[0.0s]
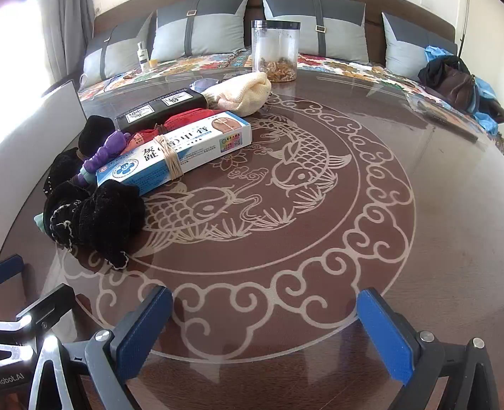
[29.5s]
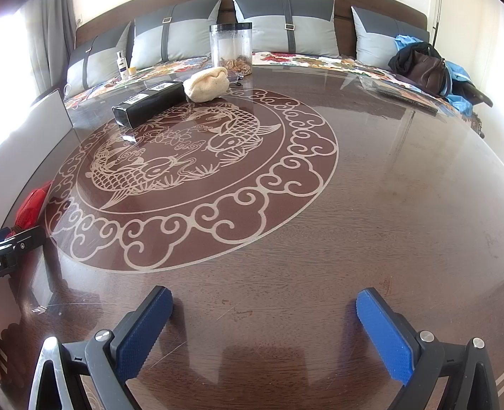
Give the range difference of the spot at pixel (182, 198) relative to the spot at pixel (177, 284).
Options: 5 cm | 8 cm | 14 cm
5 cm
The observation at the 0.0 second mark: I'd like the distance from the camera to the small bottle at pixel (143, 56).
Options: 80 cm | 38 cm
80 cm
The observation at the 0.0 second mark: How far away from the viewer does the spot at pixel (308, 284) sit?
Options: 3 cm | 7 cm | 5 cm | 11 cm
11 cm
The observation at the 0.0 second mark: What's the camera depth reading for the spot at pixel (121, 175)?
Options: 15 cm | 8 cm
15 cm
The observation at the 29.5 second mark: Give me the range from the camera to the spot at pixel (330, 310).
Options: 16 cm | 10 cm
10 cm
